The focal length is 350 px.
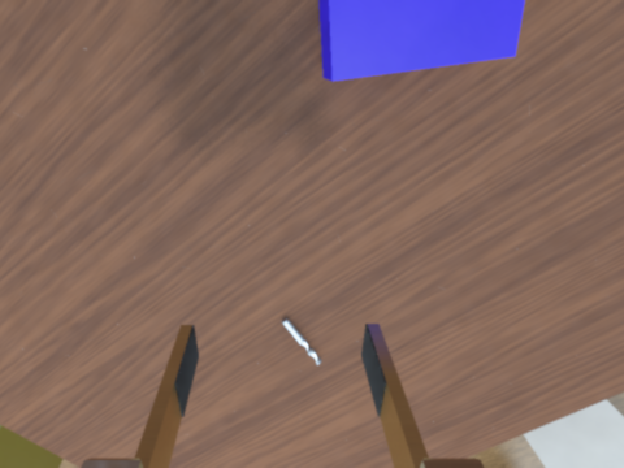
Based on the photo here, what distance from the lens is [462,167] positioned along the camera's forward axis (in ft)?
0.959

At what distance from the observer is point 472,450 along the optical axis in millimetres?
474

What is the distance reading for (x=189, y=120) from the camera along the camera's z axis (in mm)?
248

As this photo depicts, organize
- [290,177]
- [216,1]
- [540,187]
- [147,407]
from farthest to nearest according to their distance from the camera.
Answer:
[147,407], [540,187], [290,177], [216,1]

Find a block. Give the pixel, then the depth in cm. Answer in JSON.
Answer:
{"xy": [414, 34], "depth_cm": 20.8}

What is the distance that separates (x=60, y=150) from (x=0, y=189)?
0.064 m

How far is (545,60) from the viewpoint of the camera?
0.864 feet

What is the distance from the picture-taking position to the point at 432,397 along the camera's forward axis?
1.373 feet

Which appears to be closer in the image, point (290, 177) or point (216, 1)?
point (216, 1)

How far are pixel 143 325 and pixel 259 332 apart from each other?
0.115m

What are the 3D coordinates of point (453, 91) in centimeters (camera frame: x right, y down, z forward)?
(10.1, -10.3, 26.5)

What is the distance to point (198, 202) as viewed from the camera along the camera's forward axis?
10.93 inches

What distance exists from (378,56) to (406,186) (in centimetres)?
11.3

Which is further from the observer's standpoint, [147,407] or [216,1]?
[147,407]

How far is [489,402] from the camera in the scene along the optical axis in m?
0.432

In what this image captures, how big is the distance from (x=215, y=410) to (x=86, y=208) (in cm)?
26.9

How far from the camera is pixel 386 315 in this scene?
35.5cm

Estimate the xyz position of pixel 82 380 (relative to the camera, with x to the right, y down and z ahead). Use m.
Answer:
(-0.250, 0.160, 0.351)
